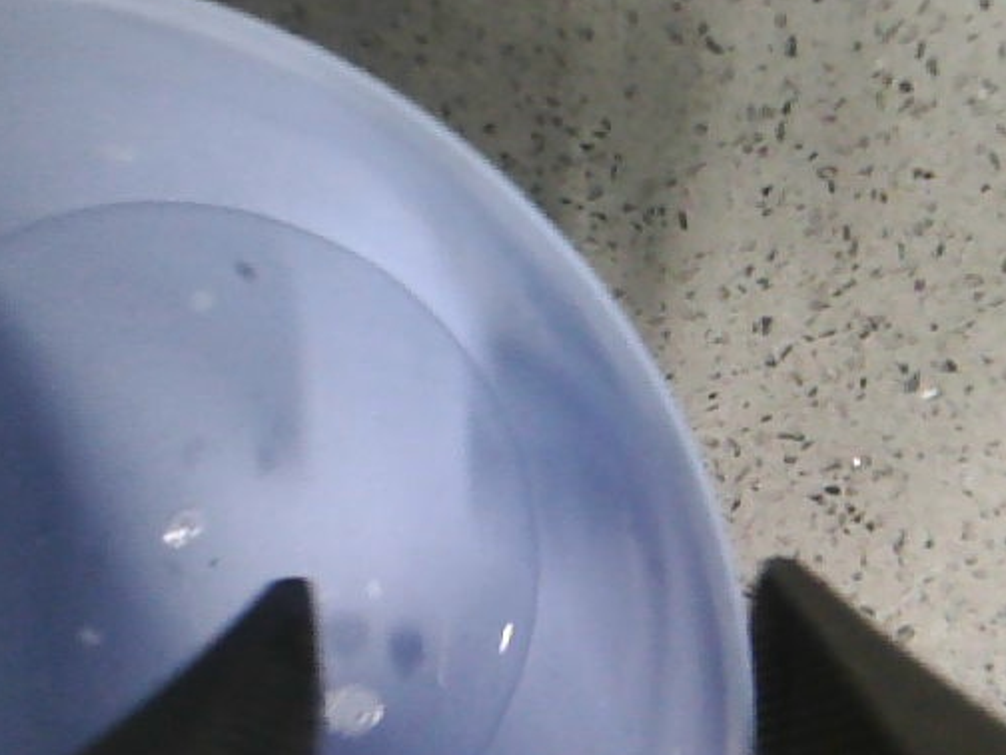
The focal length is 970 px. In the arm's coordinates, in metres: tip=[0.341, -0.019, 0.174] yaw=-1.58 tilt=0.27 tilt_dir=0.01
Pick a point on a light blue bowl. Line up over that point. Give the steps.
Light blue bowl: pixel (236, 334)
Spot straight below the gripper: (542, 558)
Error right in the picture: about -0.047 m
Error up in the picture: about 0.036 m
Picture right, in the arm's axes = (cos(yaw), sin(yaw)) = (cos(-1.58), sin(-1.58)) = (-0.009, -1.000)
Picture up, in the arm's axes = (-sin(yaw), cos(yaw)) = (1.000, -0.009)
Move = error right * picture right + error up * picture up = -0.047 * (-0.009, -1.000) + 0.036 * (1.000, -0.009) = (0.036, 0.047) m
Target = tip + move = (0.341, -0.019) + (0.036, 0.047) = (0.377, 0.028) m
Distance to move = sqrt(0.036^2 + 0.047^2) = 0.059 m
Already lined up (within 0.02 m)? 0.059 >= 0.02, so no
